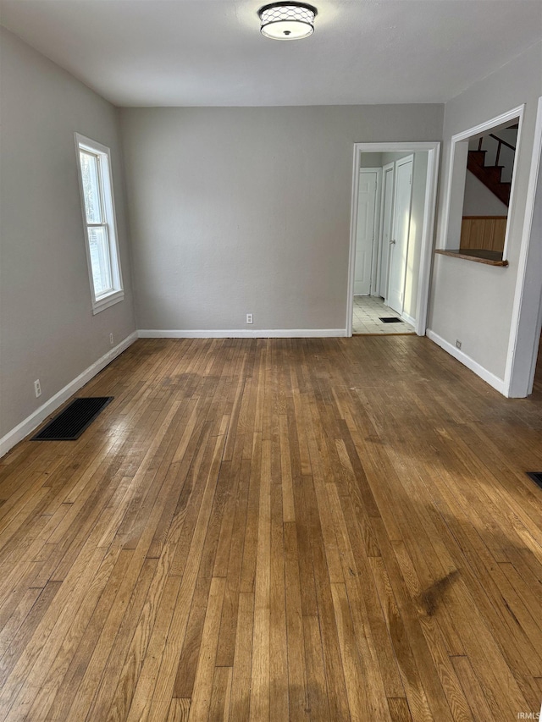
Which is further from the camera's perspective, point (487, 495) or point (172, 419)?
point (172, 419)

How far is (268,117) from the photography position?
532cm

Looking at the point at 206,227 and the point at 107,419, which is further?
the point at 206,227

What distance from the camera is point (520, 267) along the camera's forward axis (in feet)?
12.1

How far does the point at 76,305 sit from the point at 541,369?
4.50 metres

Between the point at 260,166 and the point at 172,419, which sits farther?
the point at 260,166

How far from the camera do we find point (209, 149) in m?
5.42

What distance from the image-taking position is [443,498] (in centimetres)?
254

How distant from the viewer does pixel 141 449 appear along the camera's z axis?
10.3 ft

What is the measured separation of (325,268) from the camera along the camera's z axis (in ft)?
18.8

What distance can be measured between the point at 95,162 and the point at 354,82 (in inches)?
106

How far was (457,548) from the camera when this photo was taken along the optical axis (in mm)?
2150

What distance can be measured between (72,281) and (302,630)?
11.3 ft

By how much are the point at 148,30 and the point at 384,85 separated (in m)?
2.35

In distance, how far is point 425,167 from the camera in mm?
5941

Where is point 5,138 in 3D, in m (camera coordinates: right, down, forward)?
(-1.72, -1.44, 3.05)

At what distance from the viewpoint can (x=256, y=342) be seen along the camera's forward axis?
5.77 meters

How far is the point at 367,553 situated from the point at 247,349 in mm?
3568

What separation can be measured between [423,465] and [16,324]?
283cm

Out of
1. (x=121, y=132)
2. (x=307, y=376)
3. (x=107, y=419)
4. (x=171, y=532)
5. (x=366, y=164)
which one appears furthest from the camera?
(x=366, y=164)

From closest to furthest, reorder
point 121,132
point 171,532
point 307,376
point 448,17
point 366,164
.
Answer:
point 171,532
point 448,17
point 307,376
point 121,132
point 366,164

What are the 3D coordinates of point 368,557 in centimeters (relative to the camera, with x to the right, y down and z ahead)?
(44, 88, 210)

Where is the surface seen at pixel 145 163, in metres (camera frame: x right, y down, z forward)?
(-1.47, -2.30, 5.49)
